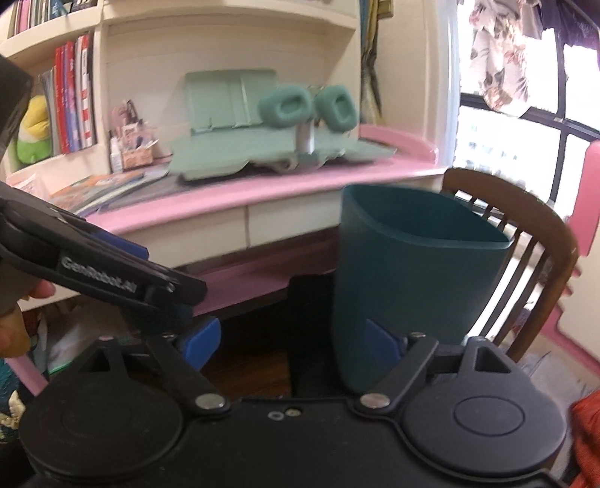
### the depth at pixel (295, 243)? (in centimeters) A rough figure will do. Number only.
122

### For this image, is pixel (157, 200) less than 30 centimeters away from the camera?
no

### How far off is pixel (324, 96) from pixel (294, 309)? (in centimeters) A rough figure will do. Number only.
45

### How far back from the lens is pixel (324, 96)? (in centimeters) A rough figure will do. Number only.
40

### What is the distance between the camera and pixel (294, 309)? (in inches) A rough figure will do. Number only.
25

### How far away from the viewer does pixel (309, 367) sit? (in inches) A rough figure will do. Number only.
19

